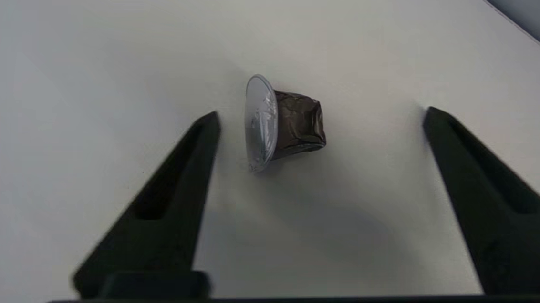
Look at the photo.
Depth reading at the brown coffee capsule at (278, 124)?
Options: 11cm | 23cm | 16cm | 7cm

11cm

